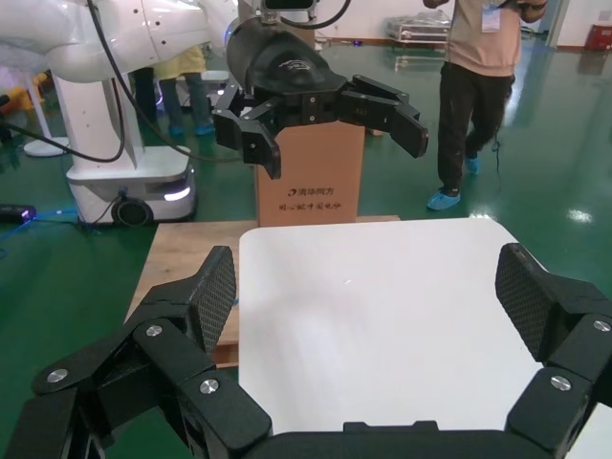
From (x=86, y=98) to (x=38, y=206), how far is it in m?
0.86

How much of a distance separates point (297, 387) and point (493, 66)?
2.19m

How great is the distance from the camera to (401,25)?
5.67 metres

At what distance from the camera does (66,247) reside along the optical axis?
2166 mm

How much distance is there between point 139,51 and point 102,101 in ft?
5.53

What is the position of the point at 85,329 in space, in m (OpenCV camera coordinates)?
(-0.837, 0.383, 1.663)

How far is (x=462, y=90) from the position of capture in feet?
7.42

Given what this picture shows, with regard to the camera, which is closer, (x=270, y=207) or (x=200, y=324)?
(x=200, y=324)

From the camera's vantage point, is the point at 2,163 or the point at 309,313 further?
the point at 2,163

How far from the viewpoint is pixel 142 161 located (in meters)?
2.47

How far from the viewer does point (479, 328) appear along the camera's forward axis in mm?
641

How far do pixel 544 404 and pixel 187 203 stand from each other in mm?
2458

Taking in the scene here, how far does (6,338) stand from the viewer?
5.390ft

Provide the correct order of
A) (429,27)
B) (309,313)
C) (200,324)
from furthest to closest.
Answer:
(429,27) > (309,313) > (200,324)

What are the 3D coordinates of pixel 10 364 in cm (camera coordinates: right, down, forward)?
(-102.9, 47.4, 153.9)

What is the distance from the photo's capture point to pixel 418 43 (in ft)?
18.95

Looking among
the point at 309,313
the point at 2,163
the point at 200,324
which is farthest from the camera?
the point at 2,163

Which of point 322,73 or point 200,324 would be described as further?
point 322,73

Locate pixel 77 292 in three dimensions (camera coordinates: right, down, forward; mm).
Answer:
(-966, 268, 1860)

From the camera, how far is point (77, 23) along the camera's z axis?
57.8cm

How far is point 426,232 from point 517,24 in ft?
6.02

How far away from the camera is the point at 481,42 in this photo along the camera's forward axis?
6.937ft

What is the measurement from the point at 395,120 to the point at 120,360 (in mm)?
287
